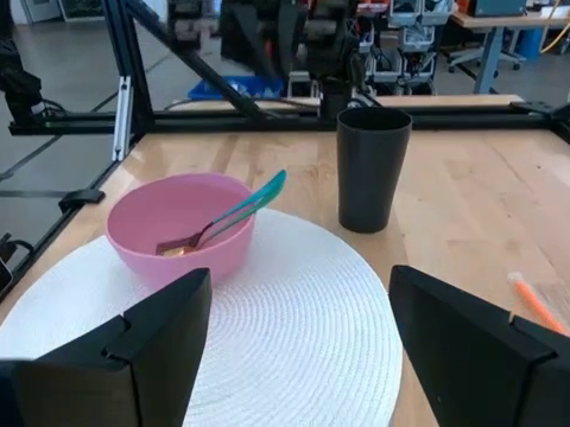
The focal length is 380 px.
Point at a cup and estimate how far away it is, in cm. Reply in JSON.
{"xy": [377, 160], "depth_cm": 39.4}
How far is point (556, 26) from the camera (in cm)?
182.8
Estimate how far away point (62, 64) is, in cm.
418.4
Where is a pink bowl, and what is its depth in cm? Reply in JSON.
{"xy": [171, 206], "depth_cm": 43.0}
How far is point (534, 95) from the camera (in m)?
2.99
